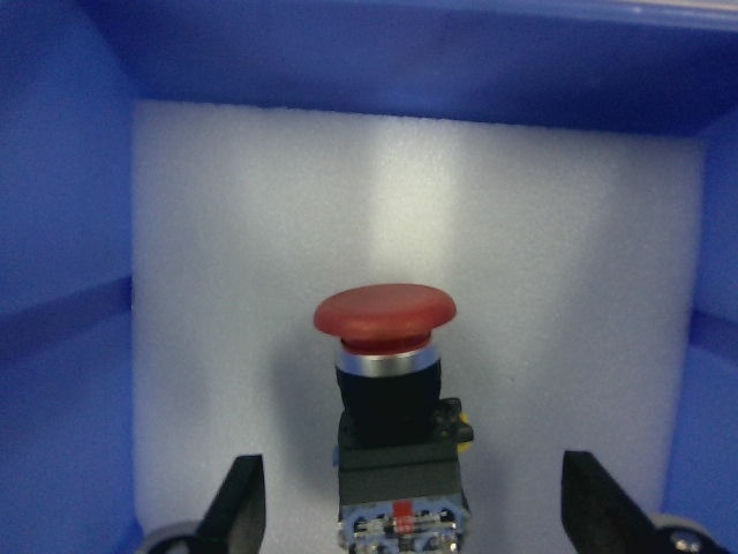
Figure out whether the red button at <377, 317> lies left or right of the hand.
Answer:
From what I can see, left.
